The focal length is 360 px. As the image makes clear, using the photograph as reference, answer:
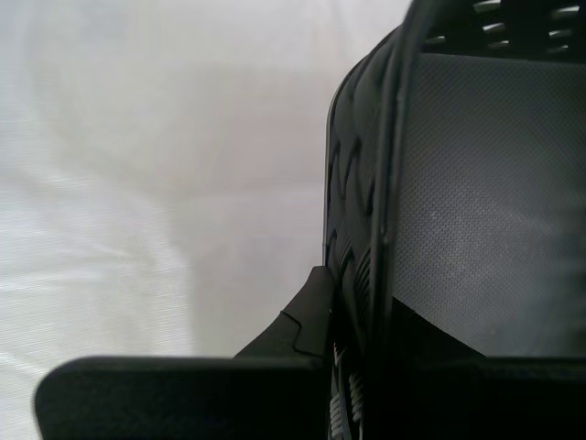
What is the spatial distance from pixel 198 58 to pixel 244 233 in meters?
0.11

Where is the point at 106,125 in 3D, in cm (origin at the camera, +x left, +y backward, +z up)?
(10.7, -19.7, 5.4)

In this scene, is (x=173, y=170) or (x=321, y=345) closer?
(x=321, y=345)

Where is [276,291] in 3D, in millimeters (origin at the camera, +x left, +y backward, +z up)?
(15, -220, -42)

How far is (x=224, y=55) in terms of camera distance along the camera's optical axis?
0.716 ft

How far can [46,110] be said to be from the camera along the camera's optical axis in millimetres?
189

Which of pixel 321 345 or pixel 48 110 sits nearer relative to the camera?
pixel 321 345

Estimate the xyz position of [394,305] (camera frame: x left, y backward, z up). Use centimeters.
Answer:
(-1.9, -7.5, -1.7)

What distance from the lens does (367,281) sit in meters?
0.07

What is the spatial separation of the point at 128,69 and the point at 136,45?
0.01 m

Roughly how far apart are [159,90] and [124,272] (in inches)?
4.15

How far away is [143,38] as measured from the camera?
0.672 feet

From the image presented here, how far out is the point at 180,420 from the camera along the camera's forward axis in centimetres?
3.6

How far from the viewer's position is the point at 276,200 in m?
0.22

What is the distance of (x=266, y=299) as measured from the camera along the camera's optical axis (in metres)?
0.22

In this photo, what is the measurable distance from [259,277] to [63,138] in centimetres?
13.1

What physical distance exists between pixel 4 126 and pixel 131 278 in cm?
10.1

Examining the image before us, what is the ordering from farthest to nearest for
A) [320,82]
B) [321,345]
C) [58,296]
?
[320,82], [58,296], [321,345]

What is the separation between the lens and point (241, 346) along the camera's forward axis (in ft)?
0.70

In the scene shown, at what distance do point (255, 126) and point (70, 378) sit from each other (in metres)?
0.20

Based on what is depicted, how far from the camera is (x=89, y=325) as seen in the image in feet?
0.62

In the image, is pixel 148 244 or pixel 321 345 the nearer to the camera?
pixel 321 345

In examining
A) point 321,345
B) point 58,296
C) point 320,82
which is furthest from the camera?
point 320,82
